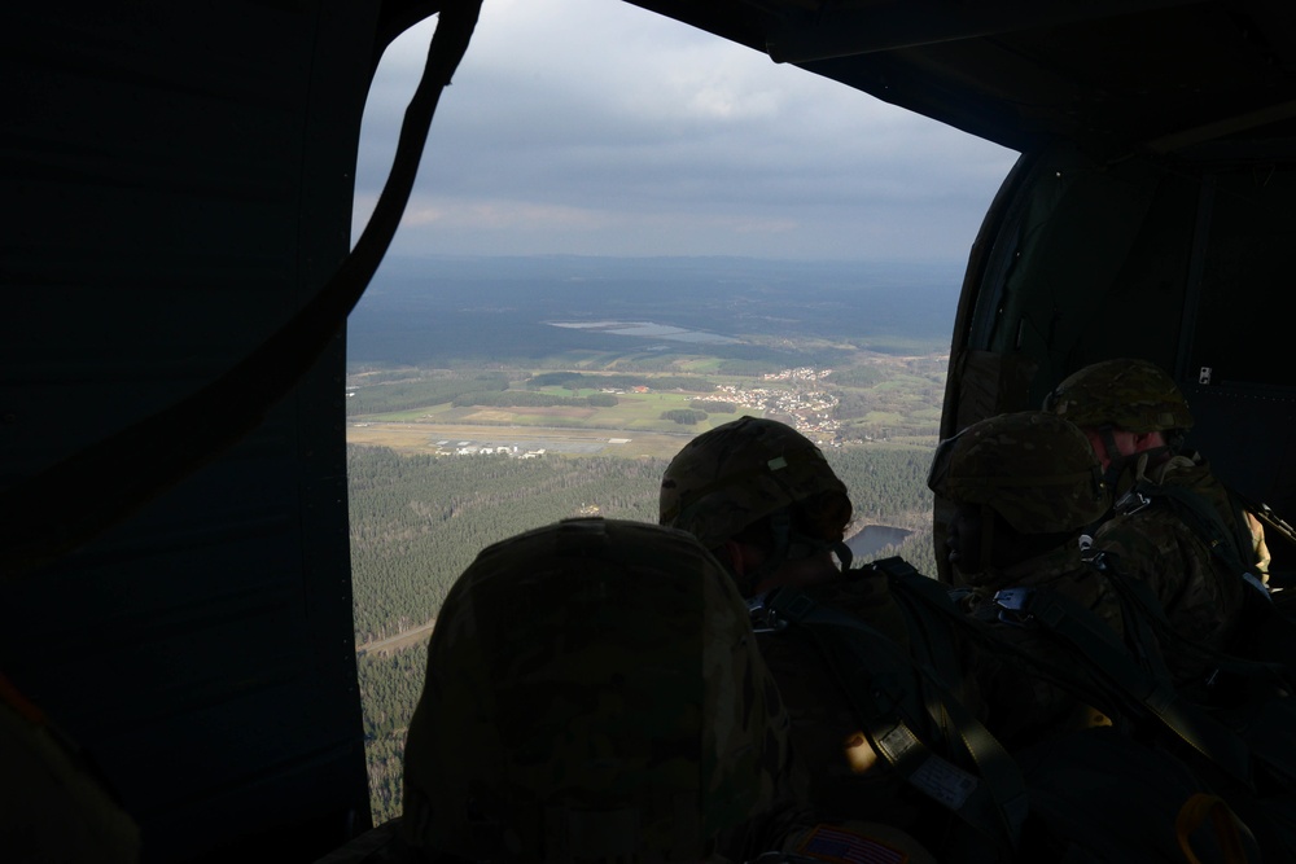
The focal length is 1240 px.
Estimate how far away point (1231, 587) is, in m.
2.53
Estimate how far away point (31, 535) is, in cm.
103.1
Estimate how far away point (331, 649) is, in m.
1.82
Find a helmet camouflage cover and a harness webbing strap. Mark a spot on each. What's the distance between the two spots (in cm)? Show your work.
Helmet camouflage cover: at (741, 478), depth: about 180.2 cm
Harness webbing strap: at (905, 714), depth: about 157.9 cm
Difference in the image plane: about 34.9 cm
Depth difference = 180.2 - 157.9 = 22.3 cm
Distance = sqrt(difference in the image plane^2 + depth difference^2) = sqrt(34.9^2 + 22.3^2) = 41.4 cm
